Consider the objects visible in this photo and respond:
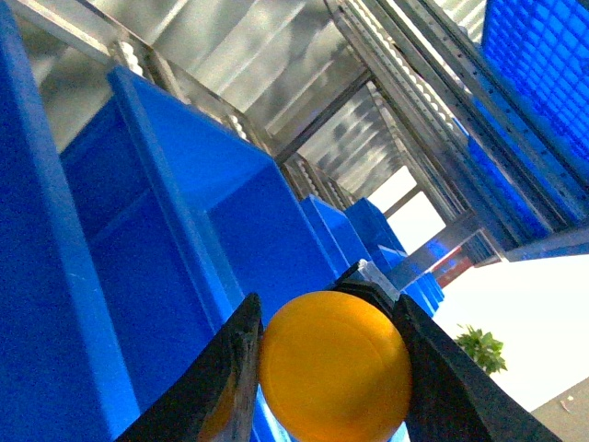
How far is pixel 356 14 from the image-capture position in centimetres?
99.9

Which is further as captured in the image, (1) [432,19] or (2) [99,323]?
(1) [432,19]

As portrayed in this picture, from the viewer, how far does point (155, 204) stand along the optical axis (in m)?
0.300

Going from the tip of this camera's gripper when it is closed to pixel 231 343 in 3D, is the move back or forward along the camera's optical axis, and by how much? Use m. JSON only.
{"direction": "back", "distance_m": 0.026}

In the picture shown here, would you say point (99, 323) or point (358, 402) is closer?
point (358, 402)

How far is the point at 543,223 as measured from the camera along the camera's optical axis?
0.625 m

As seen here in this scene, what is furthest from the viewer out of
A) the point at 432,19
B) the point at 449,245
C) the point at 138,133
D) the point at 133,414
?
the point at 449,245

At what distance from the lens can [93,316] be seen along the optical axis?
172 mm

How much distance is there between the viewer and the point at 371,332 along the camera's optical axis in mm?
83

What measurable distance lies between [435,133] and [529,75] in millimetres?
453

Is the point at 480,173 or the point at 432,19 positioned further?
the point at 480,173

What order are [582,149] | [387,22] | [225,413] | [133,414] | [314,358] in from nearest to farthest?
[225,413] → [314,358] → [133,414] → [582,149] → [387,22]

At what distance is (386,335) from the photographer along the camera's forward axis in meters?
0.083

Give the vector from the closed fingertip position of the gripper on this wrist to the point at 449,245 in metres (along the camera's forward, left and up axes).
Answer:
(0.902, -0.416, -0.033)

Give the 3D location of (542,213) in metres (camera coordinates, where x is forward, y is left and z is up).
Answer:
(0.610, -0.416, 0.021)

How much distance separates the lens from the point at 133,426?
58 mm

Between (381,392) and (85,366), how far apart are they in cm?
13.7

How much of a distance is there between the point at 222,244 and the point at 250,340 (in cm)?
58.9

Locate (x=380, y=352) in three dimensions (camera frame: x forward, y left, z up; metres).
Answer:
(0.081, -0.019, -0.028)

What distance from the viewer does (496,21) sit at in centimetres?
48.3

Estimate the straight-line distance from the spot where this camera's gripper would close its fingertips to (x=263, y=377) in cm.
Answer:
3.1

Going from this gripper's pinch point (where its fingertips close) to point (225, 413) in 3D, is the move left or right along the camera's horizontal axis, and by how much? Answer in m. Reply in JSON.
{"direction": "left", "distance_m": 0.021}

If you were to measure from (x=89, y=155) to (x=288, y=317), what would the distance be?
344 mm

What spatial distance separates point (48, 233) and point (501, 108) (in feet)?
1.833

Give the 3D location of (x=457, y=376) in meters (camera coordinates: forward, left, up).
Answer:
(0.068, -0.030, -0.028)

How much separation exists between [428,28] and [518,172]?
290mm

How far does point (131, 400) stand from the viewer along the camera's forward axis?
159 millimetres
